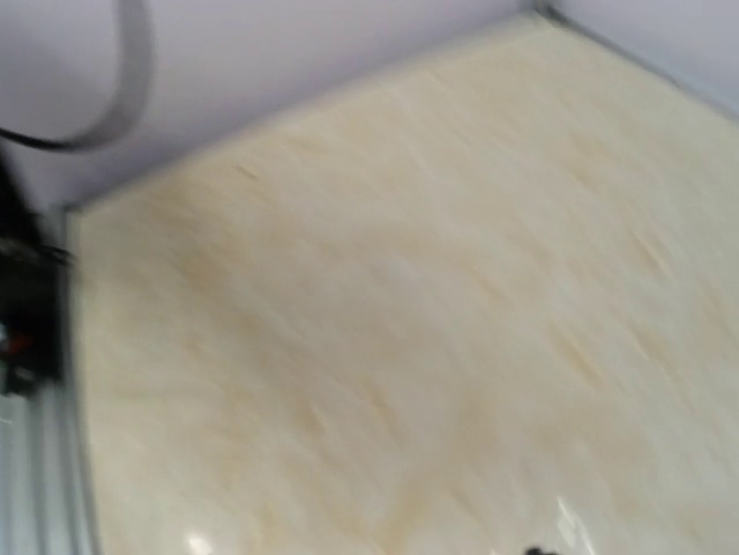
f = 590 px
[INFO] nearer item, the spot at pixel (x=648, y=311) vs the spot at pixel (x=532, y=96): spot at pixel (x=648, y=311)
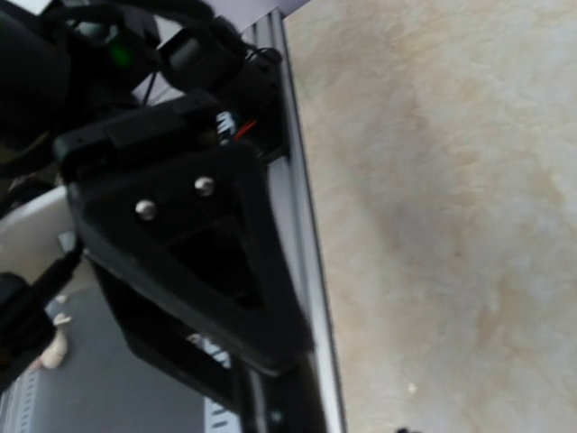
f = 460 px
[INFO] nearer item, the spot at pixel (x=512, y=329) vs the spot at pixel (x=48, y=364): spot at pixel (x=512, y=329)
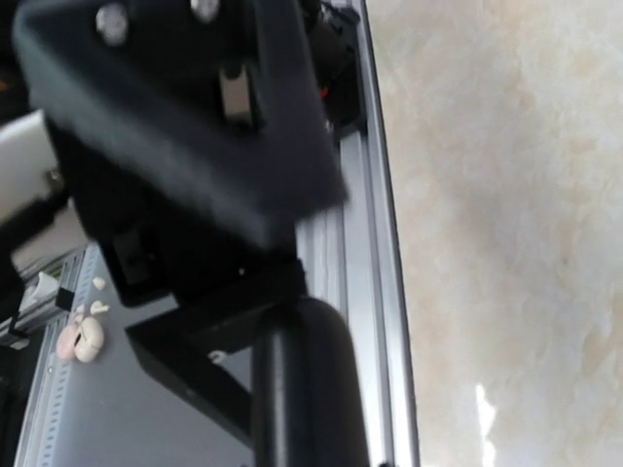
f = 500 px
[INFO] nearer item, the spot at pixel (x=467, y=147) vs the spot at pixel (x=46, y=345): spot at pixel (x=467, y=147)
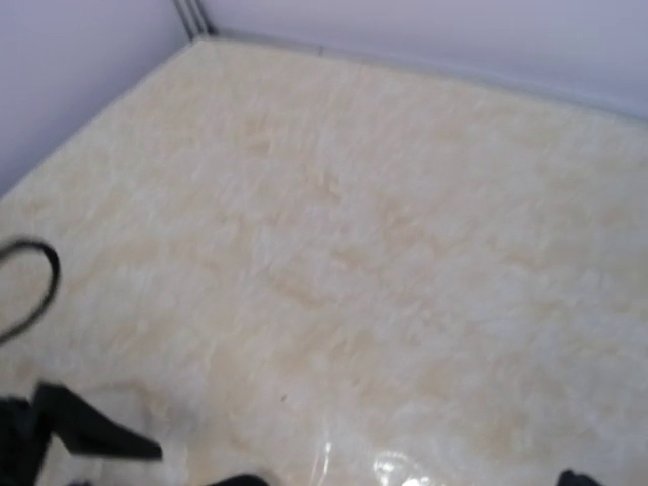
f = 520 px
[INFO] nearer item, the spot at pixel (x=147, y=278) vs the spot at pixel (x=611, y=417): spot at pixel (x=611, y=417)
